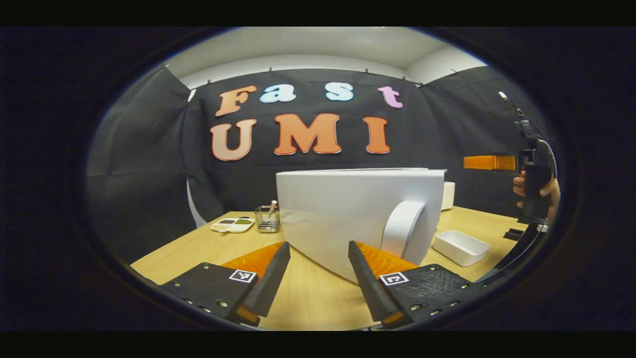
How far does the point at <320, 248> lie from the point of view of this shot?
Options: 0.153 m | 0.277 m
0.277 m

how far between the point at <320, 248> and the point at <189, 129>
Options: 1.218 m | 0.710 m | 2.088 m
1.218 m

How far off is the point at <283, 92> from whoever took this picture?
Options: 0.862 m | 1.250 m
0.862 m

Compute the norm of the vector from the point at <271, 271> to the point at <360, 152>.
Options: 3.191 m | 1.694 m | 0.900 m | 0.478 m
0.900 m

